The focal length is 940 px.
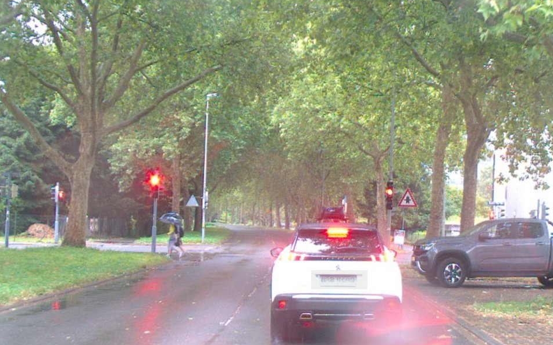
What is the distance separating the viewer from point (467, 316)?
52.2 ft

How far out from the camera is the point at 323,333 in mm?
11821

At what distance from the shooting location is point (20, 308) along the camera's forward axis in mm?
16850

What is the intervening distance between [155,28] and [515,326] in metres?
23.8

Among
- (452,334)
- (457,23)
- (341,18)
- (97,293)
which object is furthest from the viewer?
(341,18)

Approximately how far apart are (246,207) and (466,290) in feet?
41.6

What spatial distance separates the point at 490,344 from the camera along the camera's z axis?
12346 millimetres

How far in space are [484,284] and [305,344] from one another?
50.2ft

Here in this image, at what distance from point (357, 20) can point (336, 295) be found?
12404 millimetres

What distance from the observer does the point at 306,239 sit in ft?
39.3

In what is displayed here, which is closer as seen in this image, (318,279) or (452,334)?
(318,279)

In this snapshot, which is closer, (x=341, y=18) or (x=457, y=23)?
(x=457, y=23)

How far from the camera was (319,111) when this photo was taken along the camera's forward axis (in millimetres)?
57302

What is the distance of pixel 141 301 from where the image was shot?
60.8ft

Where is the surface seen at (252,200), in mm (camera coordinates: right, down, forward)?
(-298, 338, 11903)

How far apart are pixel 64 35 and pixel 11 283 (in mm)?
22609

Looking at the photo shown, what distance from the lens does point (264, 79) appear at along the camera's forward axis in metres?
44.6

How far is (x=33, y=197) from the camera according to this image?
2725 inches

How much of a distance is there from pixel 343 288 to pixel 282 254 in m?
0.96

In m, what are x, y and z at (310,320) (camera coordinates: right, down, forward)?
(0.43, 1.81, 11.95)

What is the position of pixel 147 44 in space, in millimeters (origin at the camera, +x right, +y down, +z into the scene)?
(-4841, -4625, 36441)

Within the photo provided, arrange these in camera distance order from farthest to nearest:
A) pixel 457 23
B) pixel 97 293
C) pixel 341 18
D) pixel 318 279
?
pixel 341 18
pixel 97 293
pixel 457 23
pixel 318 279
